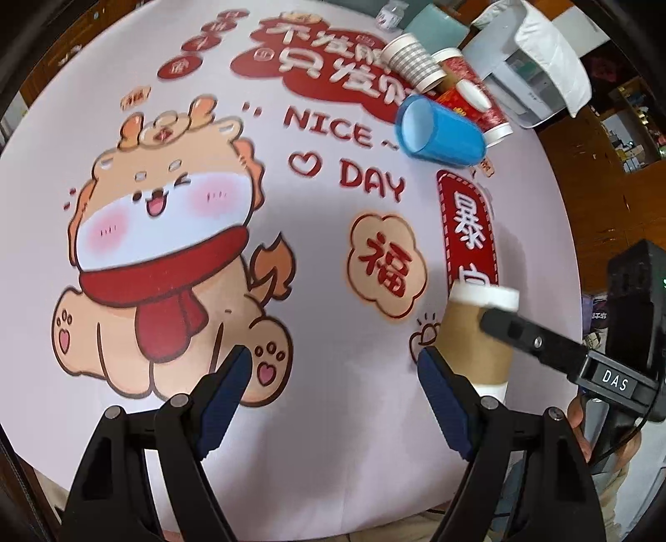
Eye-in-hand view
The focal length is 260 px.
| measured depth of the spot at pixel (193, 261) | 16.5 cm |
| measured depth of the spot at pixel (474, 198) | 28.4 cm |
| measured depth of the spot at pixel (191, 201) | 17.1 cm |
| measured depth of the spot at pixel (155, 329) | 14.8 cm |
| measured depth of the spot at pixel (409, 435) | 19.8 cm |
